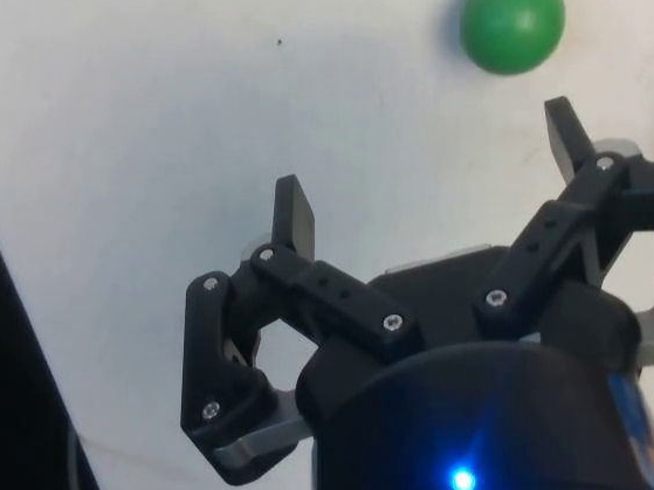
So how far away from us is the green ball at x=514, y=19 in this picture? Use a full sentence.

Measured from the camera, the green ball at x=514, y=19 is 28.5 cm away.

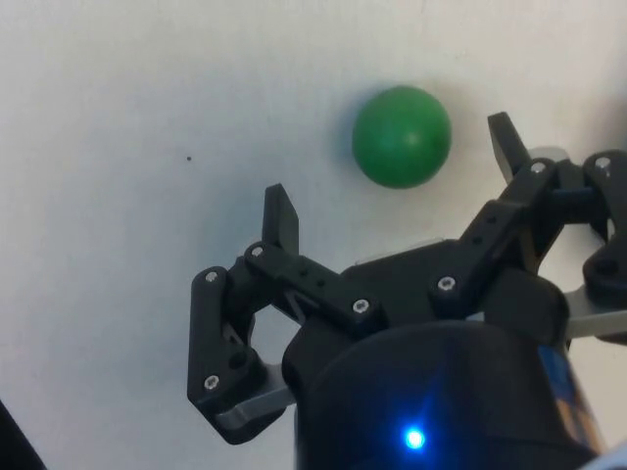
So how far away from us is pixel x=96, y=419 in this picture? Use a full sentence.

Measured from the camera, pixel x=96, y=419 is 44.7 cm away.

